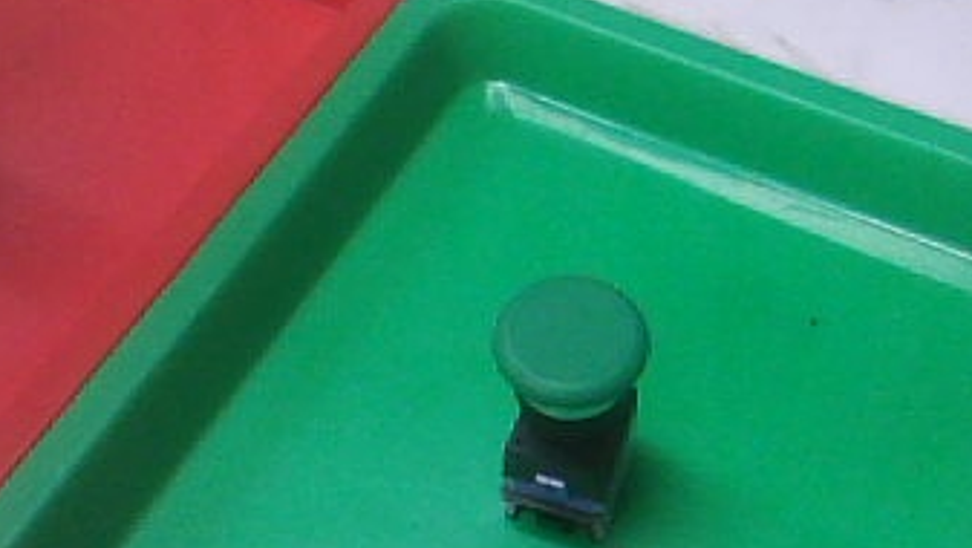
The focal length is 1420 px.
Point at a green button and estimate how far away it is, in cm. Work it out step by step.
Position in the image: (572, 341)
Edges: (511, 385), (633, 304)
Size in the image = sqrt((633 - 511)^2 + (385 - 304)^2) = 146 px
Physical size ≈ 3.7 cm
Depth = focal length * physical size / size in the image = 1420 * 3.7 / 146 = 36.0 cm
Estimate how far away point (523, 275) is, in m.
0.444
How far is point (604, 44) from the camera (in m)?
0.464
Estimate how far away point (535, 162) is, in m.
0.470
